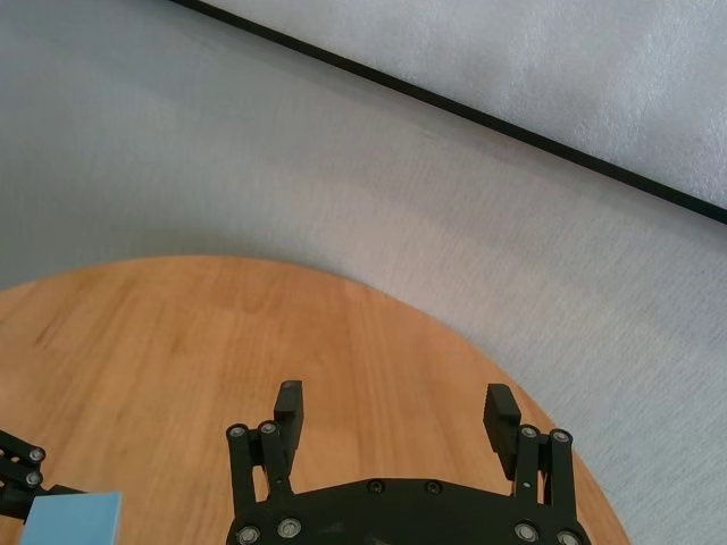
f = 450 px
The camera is 302 mm above the table.
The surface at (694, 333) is 124 mm above the table.
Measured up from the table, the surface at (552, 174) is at 215 mm.
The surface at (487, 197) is 167 mm above the table.
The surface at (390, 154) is 168 mm above the table.
